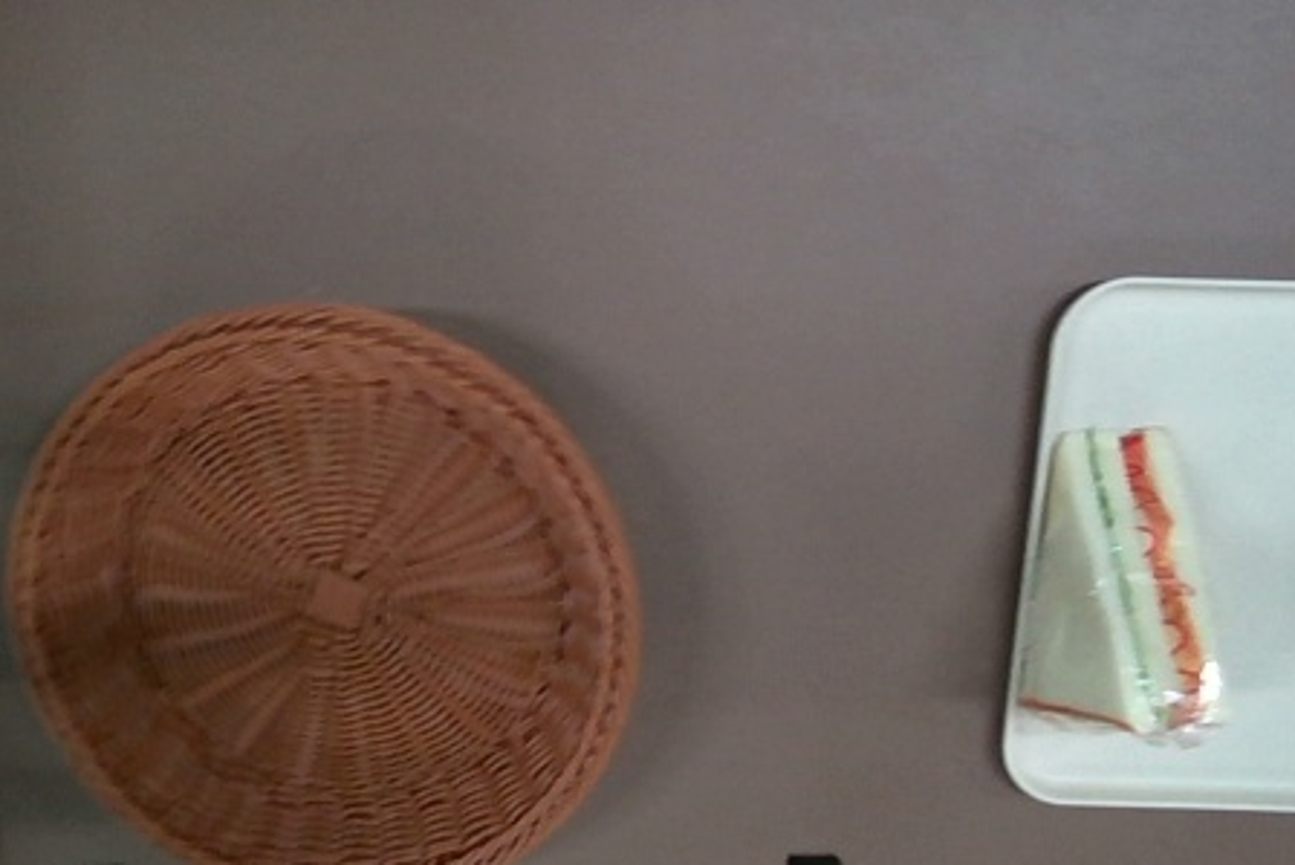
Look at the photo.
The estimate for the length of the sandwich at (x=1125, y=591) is 14.1 cm.
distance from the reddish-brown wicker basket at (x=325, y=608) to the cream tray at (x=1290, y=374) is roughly 47.4 cm
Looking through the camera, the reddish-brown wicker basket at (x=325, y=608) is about 55.7 cm away.
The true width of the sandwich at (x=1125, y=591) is 7.6 cm.
